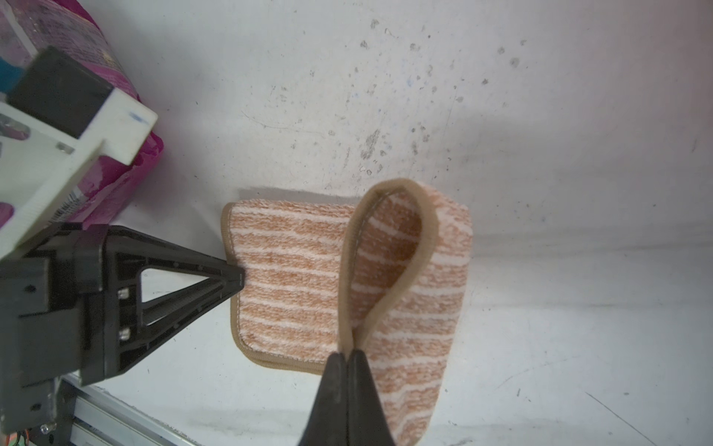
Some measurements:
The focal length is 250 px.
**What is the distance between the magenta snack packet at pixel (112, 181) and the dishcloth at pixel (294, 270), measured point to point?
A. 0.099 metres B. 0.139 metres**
B.

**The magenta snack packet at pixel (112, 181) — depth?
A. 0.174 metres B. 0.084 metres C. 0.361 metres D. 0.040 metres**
A.

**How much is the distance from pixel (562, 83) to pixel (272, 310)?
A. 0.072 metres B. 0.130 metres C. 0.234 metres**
C.

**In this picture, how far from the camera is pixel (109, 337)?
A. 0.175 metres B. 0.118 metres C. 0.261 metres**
B.

